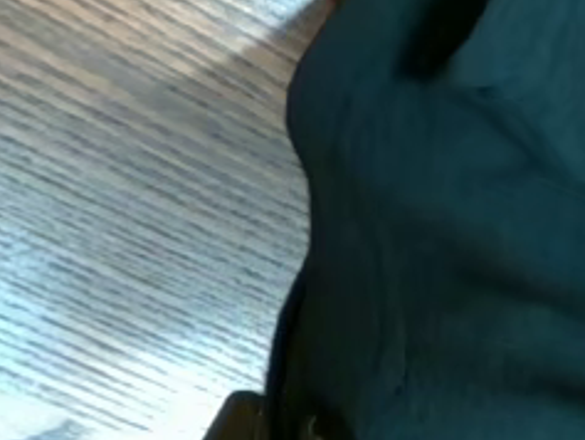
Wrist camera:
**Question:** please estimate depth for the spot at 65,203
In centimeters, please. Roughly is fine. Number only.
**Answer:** 19

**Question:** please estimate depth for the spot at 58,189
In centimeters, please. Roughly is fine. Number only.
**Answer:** 18

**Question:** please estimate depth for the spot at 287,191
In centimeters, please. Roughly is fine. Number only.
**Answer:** 19

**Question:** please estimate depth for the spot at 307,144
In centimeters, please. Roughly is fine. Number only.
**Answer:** 18

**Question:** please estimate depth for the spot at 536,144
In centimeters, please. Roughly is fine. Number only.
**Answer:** 19

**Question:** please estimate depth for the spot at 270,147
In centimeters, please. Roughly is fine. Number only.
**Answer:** 18

